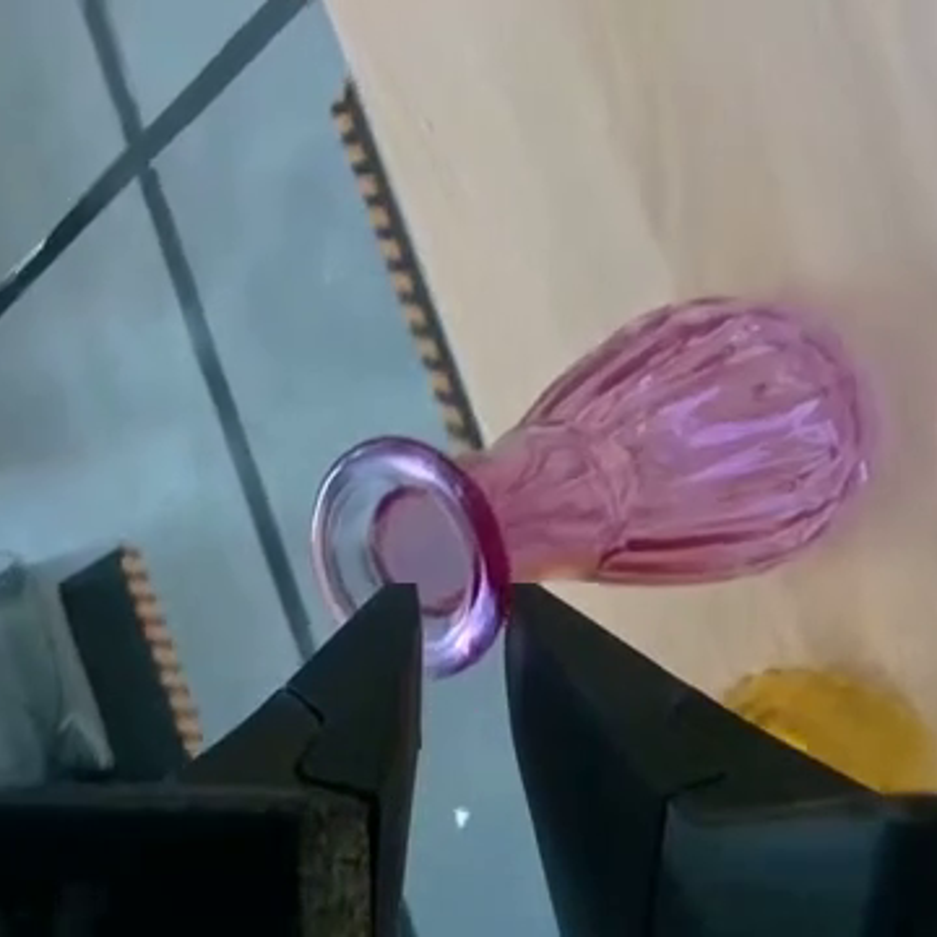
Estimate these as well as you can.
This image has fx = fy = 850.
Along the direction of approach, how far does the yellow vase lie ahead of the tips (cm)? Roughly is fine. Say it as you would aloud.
Eight centimetres
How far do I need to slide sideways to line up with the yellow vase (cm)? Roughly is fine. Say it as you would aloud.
Ten centimetres right
